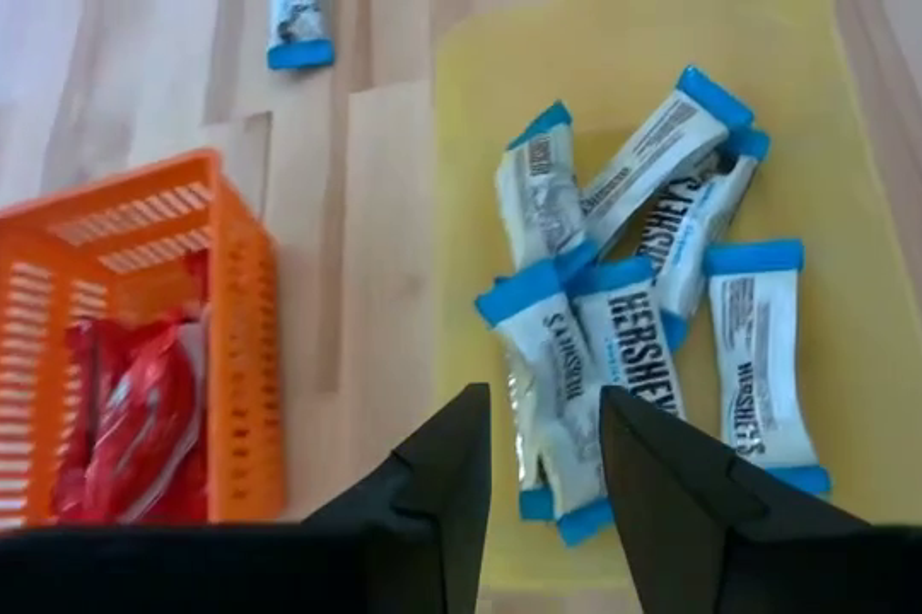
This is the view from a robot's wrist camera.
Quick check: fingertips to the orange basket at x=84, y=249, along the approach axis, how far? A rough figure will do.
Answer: Measured along the approach axis, the fingertips are short of the orange basket at x=84, y=249 by 0.15 m.
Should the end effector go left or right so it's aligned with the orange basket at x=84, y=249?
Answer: To line up with the orange basket at x=84, y=249, the gripper must shift left.
